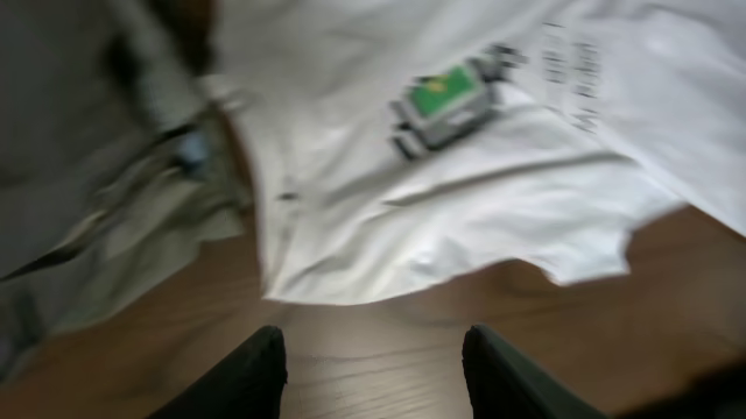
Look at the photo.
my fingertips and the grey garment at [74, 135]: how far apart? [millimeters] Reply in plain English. The grey garment at [74, 135] is located 199mm from the end effector's fingertips.
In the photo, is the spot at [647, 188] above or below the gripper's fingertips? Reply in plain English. In the photo, the spot at [647, 188] is above the gripper's fingertips.
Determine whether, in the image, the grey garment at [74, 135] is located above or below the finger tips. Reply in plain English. The grey garment at [74, 135] appears above the finger tips in the image.
